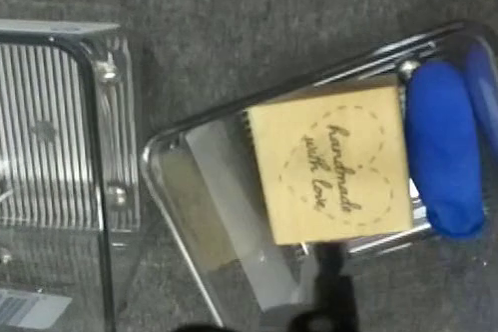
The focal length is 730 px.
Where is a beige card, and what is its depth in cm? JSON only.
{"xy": [326, 133], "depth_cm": 25.0}
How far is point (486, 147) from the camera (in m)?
0.27
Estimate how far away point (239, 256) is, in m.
0.30
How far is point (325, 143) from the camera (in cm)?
25.2
